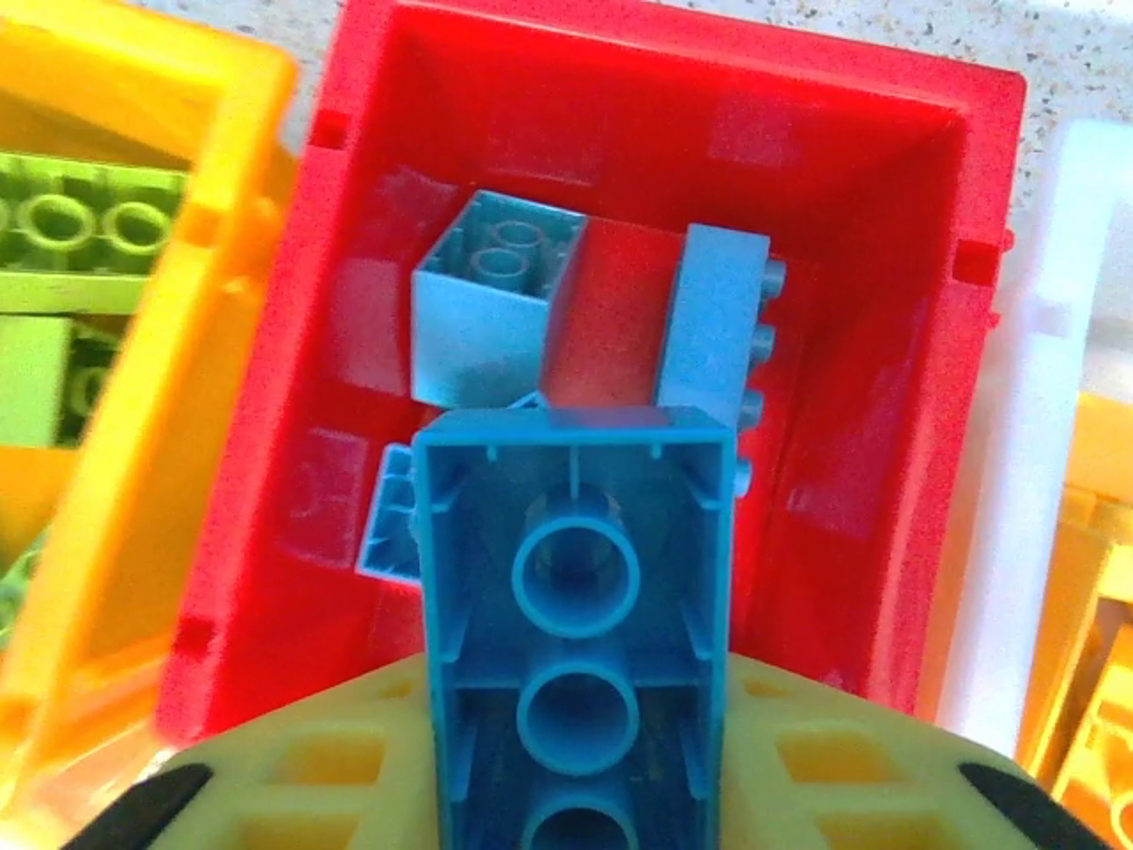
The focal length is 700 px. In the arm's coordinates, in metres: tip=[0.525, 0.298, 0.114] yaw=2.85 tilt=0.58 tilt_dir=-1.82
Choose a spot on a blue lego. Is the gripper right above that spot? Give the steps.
Blue lego: pixel (585, 677)
Going straight down, the gripper lands at: (579, 689)
Offset right in the image ≈ 0.002 m
Offset up in the image ≈ 0.005 m
Image right, in the arm's axes = (cos(yaw), sin(yaw)) = (cos(2.85), sin(2.85)) = (-0.958, 0.287)
Image up, in the arm's axes = (-sin(yaw), cos(yaw)) = (-0.287, -0.958)
Move = offset right * image right + offset up * image up = 0.002 * (-0.958, 0.287) + 0.005 * (-0.287, -0.958) = (-0.003, -0.004) m
Target = tip + move = (0.525, 0.298) + (-0.003, -0.004) = (0.522, 0.294) m
Distance to move = sqrt((-0.003)^2 + (-0.004)^2) = 0.005 m
Lined up (within 0.02 m)? 0.005 < 0.02, so yes
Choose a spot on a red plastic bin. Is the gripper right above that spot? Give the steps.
Red plastic bin: pixel (643, 115)
Going straight down, the gripper lands at: (579, 689)
Offset right in the image ≈ 0.014 m
Offset up in the image ≈ 0.102 m
Image right, in the arm's axes = (cos(yaw), sin(yaw)) = (cos(2.85), sin(2.85)) = (-0.958, 0.287)
Image up, in the arm's axes = (-sin(yaw), cos(yaw)) = (-0.287, -0.958)
Move = offset right * image right + offset up * image up = 0.014 * (-0.958, 0.287) + 0.102 * (-0.287, -0.958) = (-0.043, -0.094) m
Target = tip + move = (0.525, 0.298) + (-0.043, -0.094) = (0.482, 0.204) m
Distance to move = sqrt((-0.043)^2 + (-0.094)^2) = 0.103 m
Lined up (within 0.02 m)? 0.103 >= 0.02, so no
